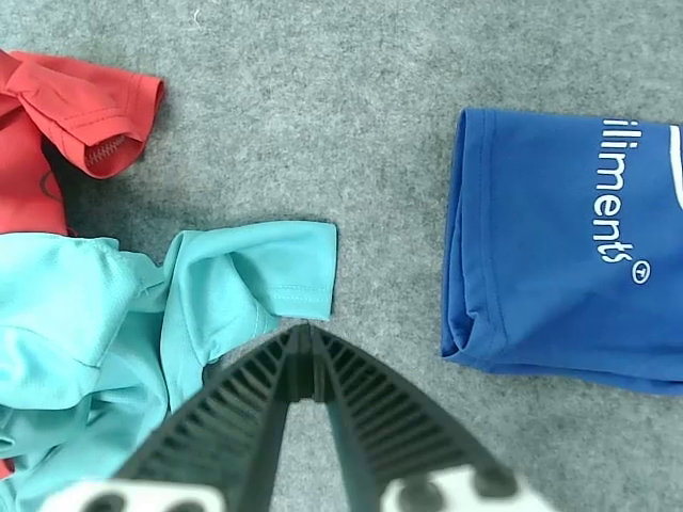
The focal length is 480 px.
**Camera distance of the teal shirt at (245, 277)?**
270 millimeters.

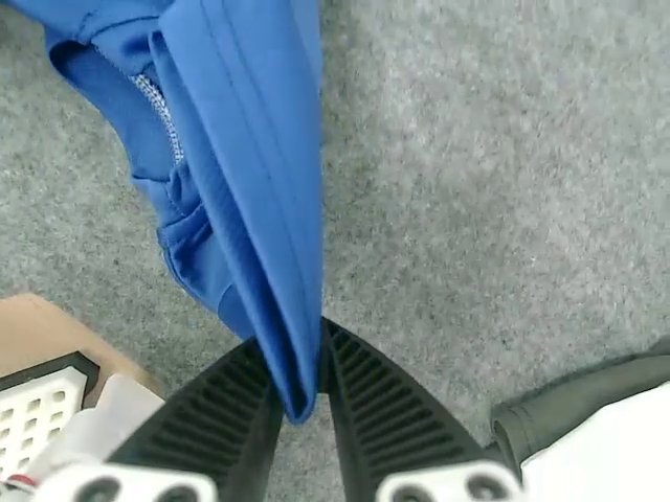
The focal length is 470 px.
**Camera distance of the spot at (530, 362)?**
307 millimeters.

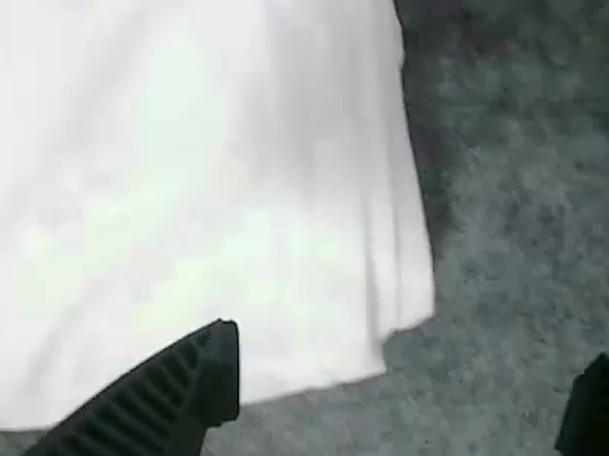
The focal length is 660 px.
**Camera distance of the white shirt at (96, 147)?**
173 millimeters.

